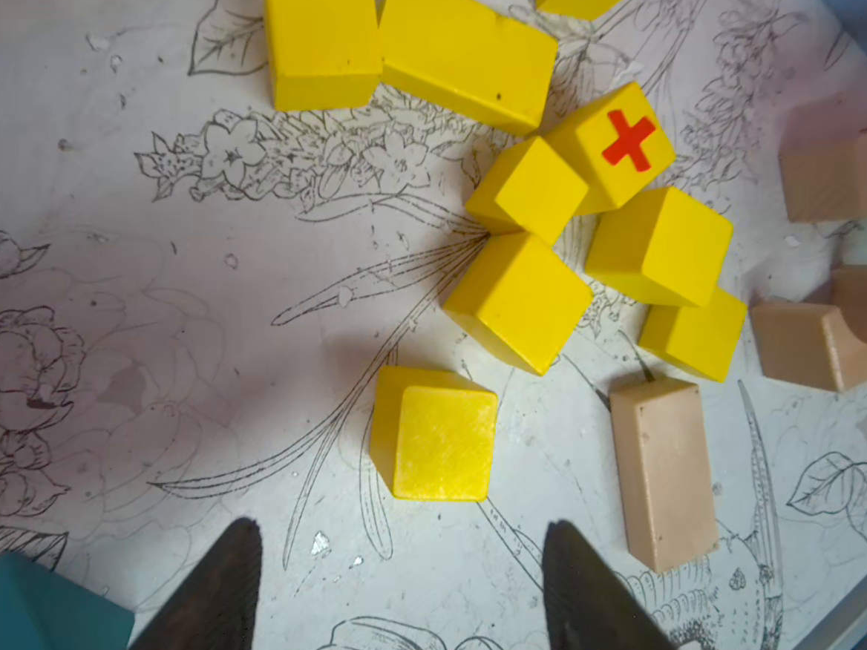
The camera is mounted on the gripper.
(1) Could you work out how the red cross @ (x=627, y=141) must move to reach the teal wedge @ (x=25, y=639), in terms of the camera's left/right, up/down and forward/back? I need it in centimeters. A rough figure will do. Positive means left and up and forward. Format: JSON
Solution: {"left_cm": 17, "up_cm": -12, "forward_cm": -4}
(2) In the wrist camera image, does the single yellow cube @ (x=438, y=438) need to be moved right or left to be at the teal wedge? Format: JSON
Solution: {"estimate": "left"}
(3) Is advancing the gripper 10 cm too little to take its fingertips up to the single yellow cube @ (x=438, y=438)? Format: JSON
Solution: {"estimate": false}
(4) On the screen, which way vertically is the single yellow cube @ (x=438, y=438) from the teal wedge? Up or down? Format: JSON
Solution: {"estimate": "up"}
